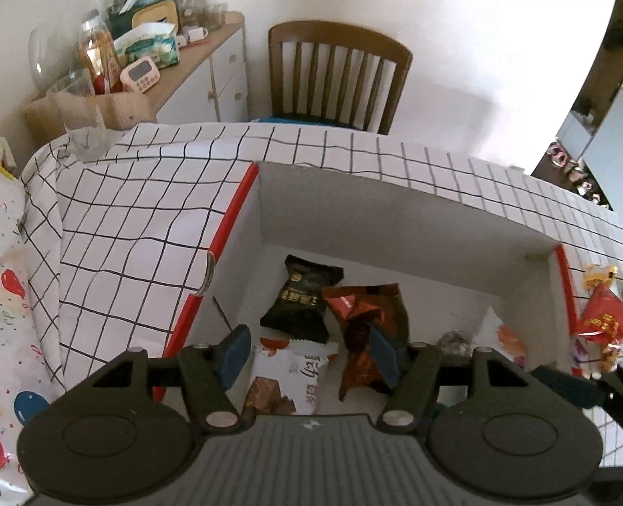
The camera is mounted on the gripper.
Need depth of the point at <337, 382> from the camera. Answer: 0.226 m
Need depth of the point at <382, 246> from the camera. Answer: 0.260 m
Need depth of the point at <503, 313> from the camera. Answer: 0.265 m
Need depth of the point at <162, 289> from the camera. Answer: 0.261 m
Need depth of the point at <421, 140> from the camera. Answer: 1.054 m
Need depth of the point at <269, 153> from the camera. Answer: 0.368 m
